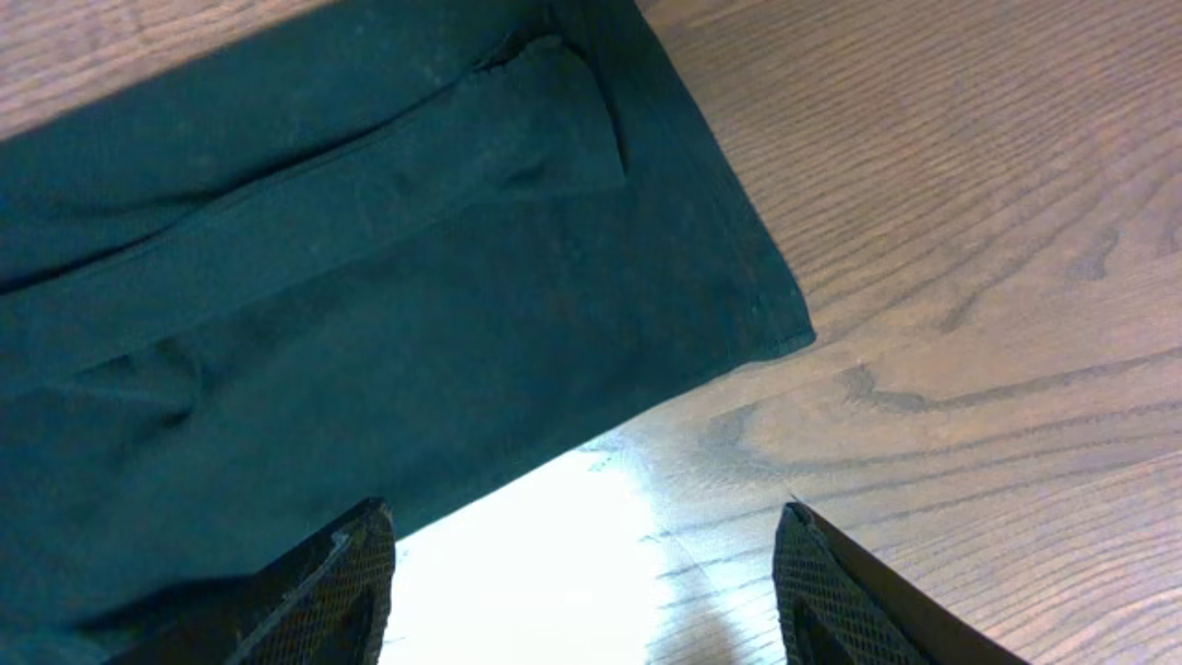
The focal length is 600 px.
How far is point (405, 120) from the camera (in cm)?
27.6
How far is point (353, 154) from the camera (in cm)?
27.2
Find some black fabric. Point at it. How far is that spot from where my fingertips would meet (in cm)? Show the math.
Where the fingertips would meet: pixel (584, 550), depth ≈ 9.5 cm
Black fabric: pixel (388, 248), depth ≈ 28.9 cm
Ahead = object depth - fingertip depth = 28.9 - 9.5 = 19.4 cm
Right of the fingertips ≈ -9.5 cm
Down from the fingertips ≈ -7.4 cm
Straight-line distance = √(ahead² + right² + down²) = √(19.4² + (-9.5)² + (-7.4)²) = 22.8 cm
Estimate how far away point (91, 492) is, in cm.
30.2
